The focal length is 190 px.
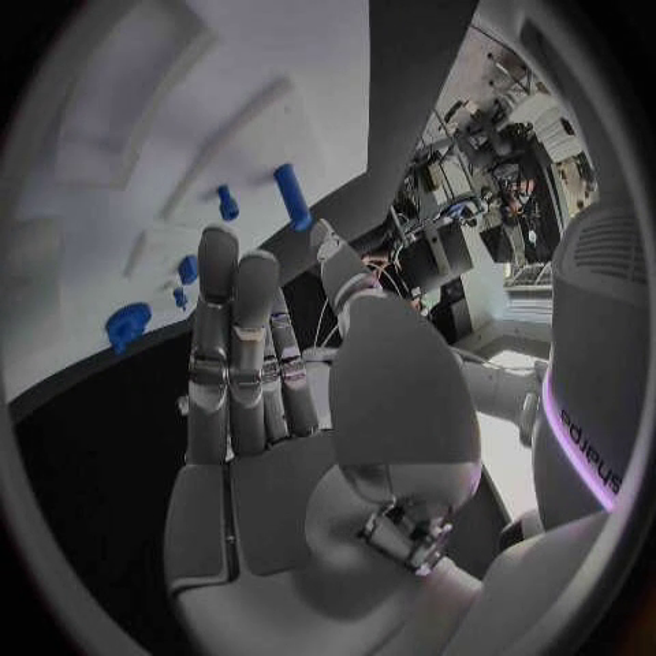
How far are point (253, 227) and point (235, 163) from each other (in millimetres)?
100

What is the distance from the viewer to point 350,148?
0.145 meters

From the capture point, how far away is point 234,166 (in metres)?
0.096

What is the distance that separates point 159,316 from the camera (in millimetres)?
218

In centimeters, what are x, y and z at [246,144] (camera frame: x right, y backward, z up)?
(-4.7, -8.6, 9.0)

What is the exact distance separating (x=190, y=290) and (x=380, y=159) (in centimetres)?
30.2

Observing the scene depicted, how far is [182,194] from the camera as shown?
89mm

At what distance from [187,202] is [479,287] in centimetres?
364.6

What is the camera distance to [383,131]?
5.57 inches

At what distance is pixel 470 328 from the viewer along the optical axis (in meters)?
2.676

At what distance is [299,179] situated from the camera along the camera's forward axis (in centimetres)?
15.6

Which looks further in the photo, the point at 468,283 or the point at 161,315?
the point at 468,283

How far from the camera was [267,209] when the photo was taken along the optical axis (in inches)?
6.82

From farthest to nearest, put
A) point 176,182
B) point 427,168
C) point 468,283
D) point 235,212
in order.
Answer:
point 468,283 → point 427,168 → point 235,212 → point 176,182

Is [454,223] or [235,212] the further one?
[454,223]

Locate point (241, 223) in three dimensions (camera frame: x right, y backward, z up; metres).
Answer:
(-0.083, -0.166, 0.085)

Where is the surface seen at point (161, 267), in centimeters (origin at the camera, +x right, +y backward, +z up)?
(-15.9, -13.7, 4.8)

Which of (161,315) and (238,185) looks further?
(161,315)

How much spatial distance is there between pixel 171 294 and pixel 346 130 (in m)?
0.255

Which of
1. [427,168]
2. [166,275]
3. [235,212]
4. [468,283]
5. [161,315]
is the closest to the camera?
[235,212]

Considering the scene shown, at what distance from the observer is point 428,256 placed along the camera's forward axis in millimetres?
1049

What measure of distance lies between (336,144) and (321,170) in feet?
0.103

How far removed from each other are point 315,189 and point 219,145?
0.132m
